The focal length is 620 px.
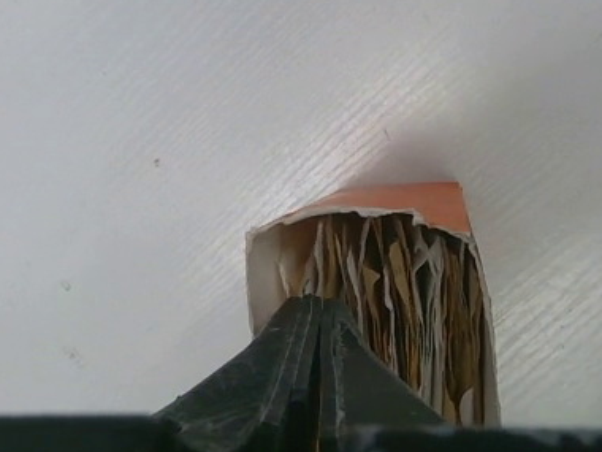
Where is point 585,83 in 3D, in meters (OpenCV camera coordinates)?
(0.118, -0.059, 0.249)

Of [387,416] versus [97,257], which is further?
[97,257]

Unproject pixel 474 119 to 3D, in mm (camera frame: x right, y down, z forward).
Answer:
(74, -45, 259)

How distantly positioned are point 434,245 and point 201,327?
167mm

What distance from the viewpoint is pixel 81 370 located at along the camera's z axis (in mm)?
306

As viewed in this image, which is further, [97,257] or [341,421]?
[97,257]

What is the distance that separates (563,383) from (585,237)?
0.066m

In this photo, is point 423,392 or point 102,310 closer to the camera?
point 423,392

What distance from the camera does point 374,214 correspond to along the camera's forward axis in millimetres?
151

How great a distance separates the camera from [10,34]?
0.290m

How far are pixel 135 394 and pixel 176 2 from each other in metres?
0.182

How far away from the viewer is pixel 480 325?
0.153 metres

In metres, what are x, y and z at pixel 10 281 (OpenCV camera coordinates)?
(-0.140, 0.027, 0.307)

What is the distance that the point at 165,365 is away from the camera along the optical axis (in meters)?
0.298

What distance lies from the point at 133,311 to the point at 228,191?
7.4cm

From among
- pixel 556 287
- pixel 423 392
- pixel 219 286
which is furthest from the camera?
pixel 219 286

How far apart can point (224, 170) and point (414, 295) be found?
5.91 inches

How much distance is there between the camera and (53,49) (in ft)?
0.944

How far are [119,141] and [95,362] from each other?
0.107 meters

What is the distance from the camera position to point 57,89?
0.950ft

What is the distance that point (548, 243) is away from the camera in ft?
0.854

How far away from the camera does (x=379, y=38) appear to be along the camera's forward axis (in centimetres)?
26.2

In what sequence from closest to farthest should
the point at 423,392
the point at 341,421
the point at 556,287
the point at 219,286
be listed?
1. the point at 341,421
2. the point at 423,392
3. the point at 556,287
4. the point at 219,286
